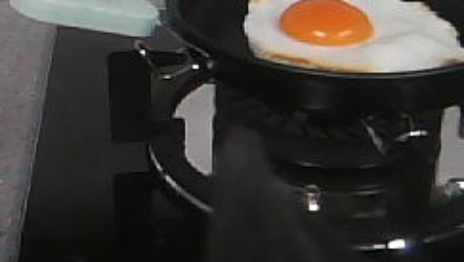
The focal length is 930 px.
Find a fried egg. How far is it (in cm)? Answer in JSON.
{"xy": [359, 31], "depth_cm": 43.2}
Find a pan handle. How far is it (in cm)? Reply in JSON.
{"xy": [58, 2], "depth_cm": 37.3}
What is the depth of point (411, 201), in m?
0.414
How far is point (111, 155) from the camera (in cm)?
48.2
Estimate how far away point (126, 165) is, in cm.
47.4
